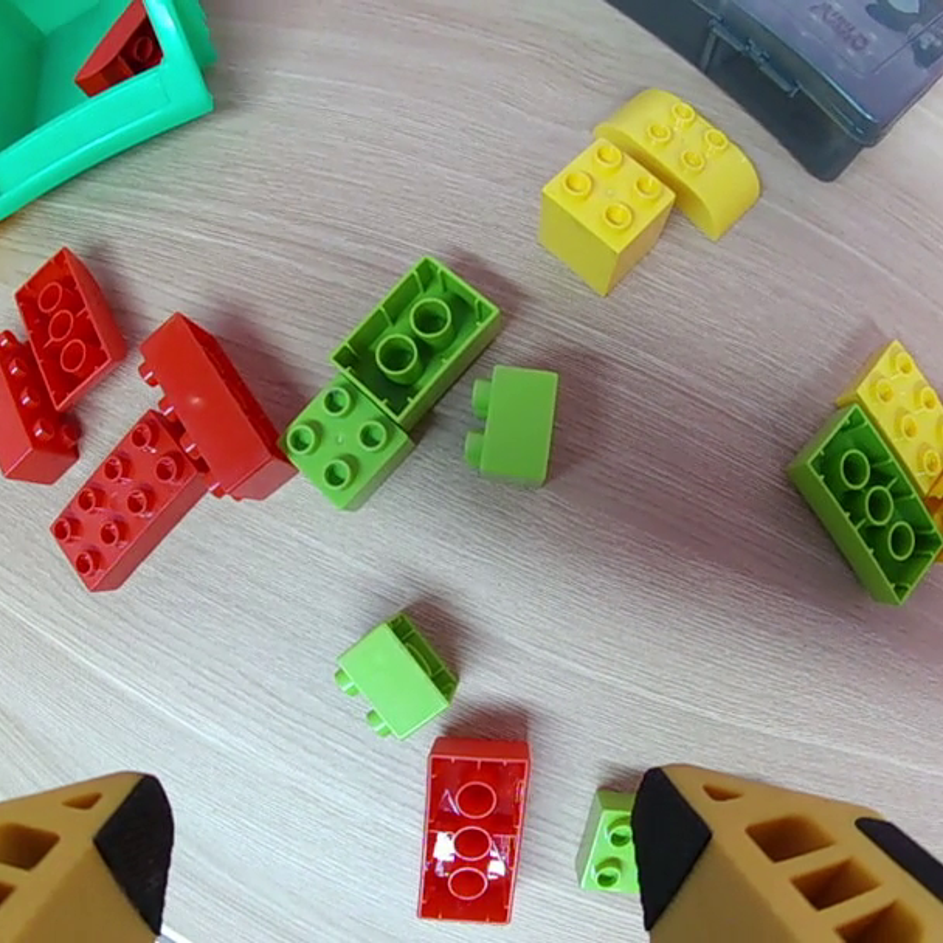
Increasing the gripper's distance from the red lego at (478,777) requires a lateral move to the left.
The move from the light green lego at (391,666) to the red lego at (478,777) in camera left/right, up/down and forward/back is 0.027 metres to the right, 0.038 metres down and 0.003 metres forward.
